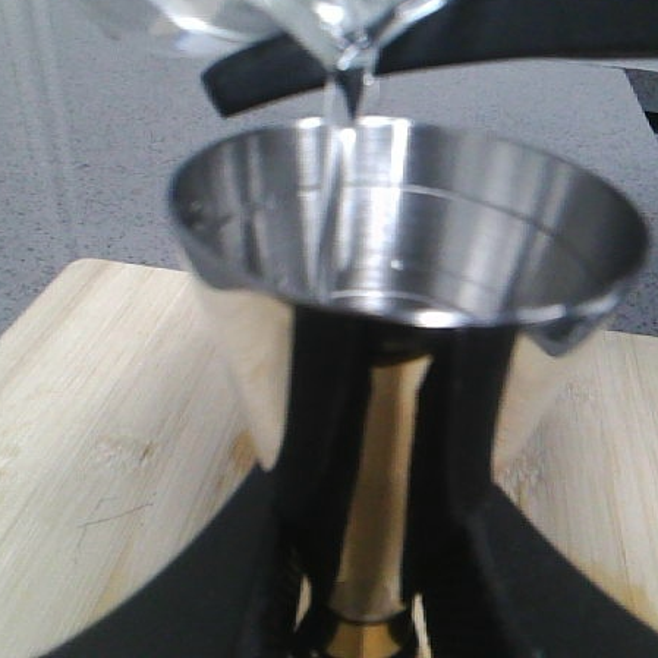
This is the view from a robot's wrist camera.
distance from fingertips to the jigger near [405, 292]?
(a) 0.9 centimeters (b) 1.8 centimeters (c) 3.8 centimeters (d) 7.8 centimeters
(c)
